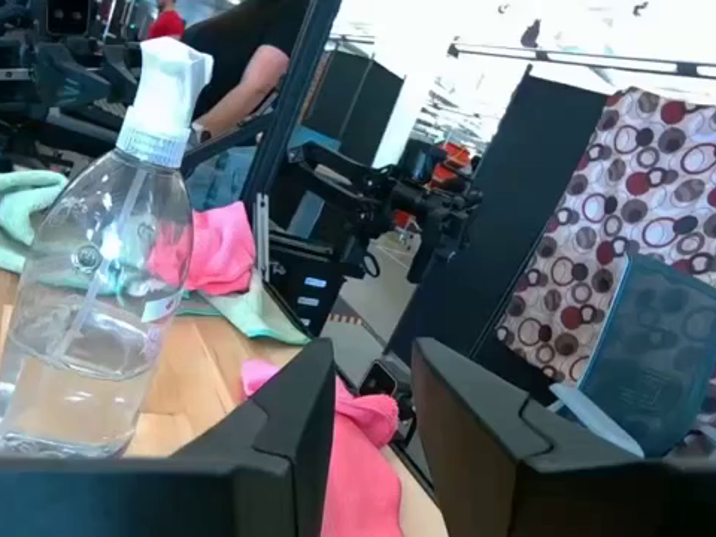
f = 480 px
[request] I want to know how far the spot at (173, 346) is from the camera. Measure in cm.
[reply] The depth is 46.3 centimetres.
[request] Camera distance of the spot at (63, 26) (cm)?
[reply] Its depth is about 48.0 centimetres.
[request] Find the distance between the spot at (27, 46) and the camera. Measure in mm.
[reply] Its depth is about 446 millimetres.
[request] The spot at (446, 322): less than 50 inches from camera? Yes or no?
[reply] no
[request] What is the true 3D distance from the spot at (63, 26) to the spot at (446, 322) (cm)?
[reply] I'd say 262.0 centimetres.
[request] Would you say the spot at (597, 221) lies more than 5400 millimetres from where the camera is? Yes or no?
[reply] no
